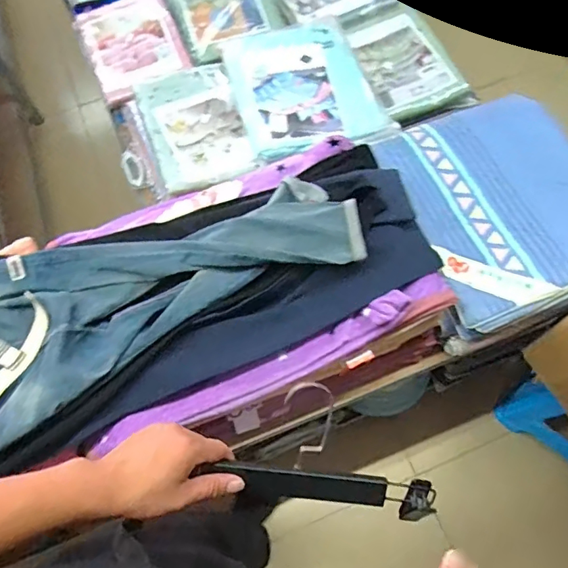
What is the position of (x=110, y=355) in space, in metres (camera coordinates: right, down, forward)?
(-0.289, 0.119, 0.812)

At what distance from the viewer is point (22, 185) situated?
1.66 metres

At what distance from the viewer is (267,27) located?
1307mm

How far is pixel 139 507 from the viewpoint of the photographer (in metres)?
0.44

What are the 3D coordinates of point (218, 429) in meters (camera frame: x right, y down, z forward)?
(-0.130, 0.289, 0.970)

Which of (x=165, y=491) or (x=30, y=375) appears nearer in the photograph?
(x=165, y=491)

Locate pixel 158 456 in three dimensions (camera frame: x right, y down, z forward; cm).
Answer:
(-11.7, 16.0, 45.4)

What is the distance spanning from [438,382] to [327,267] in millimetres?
603

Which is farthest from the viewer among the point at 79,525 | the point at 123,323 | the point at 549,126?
the point at 549,126

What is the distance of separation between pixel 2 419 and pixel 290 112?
0.86 meters

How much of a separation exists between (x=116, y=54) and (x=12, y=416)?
1.00 m

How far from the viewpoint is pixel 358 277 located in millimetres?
927

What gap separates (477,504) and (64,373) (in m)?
1.35

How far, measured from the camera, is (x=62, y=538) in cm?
41.0

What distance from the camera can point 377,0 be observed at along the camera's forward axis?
1343 mm

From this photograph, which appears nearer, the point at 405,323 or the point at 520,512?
the point at 405,323

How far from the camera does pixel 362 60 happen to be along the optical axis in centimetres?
130.9

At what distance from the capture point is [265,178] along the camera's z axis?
106.8 centimetres

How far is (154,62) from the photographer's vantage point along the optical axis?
1.35 m

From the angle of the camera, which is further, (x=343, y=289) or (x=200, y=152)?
(x=200, y=152)

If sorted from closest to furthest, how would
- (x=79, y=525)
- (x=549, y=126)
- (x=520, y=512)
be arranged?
(x=79, y=525), (x=549, y=126), (x=520, y=512)

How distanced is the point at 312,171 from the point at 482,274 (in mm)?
408

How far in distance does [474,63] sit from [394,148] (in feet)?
4.05
